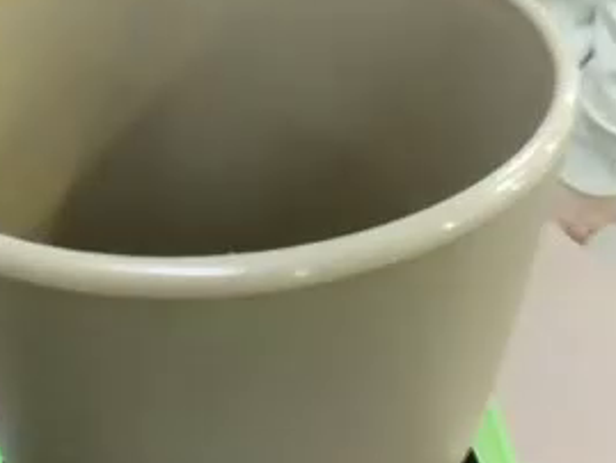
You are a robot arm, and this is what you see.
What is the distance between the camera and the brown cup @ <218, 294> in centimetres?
Approx. 6.2 centimeters.
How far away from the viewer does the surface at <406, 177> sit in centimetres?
Approx. 12.2 centimeters.
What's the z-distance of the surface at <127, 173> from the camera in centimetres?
Approx. 12.9 centimeters.
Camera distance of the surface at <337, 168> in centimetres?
Approx. 12.9 centimeters.
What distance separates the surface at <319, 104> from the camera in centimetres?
Approx. 12.5 centimeters.
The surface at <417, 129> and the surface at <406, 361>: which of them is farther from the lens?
The surface at <417, 129>.
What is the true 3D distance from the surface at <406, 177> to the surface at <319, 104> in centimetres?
Approx. 1.7 centimeters.
